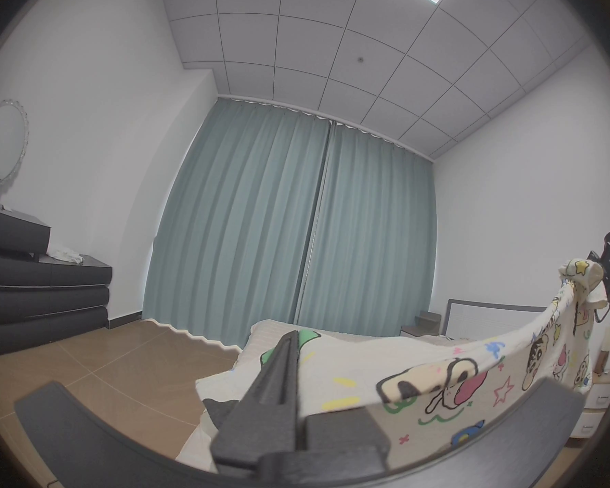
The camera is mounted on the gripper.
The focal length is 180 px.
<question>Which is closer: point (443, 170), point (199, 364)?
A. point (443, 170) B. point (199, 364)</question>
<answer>B</answer>
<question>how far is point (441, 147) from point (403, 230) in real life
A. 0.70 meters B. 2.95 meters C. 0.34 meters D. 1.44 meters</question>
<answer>D</answer>
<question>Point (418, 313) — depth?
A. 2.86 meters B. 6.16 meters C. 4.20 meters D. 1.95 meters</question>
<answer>D</answer>
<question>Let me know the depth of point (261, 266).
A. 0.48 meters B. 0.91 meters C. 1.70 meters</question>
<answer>C</answer>
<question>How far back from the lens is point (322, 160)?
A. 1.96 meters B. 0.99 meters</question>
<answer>A</answer>
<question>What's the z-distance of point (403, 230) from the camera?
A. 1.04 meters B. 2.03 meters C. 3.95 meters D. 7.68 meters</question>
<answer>B</answer>
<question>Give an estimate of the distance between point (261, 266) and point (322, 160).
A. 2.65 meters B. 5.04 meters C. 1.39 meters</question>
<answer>C</answer>
